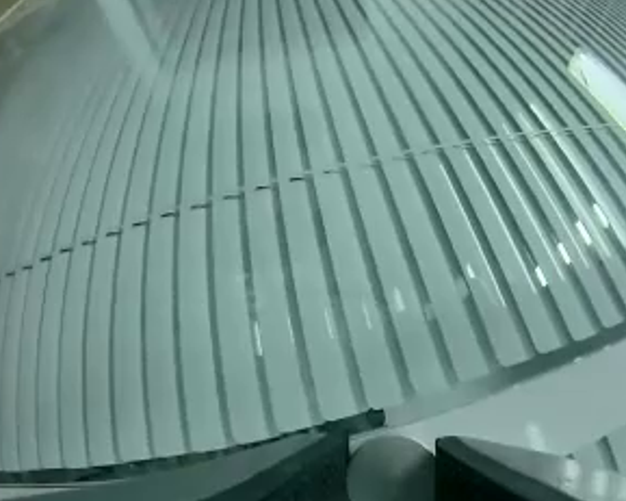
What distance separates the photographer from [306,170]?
0.753 ft

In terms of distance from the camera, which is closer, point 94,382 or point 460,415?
point 460,415

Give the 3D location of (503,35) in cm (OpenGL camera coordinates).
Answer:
(20.2, 24.9, -29.3)

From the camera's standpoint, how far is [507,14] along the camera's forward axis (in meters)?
0.316

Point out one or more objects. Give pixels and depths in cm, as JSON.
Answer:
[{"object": "small round knob", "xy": [390, 484], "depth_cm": 9.3}]

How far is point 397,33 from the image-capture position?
0.310 metres

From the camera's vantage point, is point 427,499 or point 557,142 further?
point 557,142

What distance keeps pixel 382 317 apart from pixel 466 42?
12.11 inches

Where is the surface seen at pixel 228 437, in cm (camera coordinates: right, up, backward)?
(-4.6, -9.4, -15.6)

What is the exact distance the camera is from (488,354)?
0.149 m

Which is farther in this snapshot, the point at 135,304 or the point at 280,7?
the point at 280,7

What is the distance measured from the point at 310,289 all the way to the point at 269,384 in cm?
5.7

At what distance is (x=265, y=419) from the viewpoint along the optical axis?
0.157 m

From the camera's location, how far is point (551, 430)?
4.00 inches

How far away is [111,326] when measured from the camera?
200mm

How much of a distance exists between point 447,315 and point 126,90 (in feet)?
1.290

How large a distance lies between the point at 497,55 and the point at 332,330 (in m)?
0.315

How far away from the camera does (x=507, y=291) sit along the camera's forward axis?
163mm
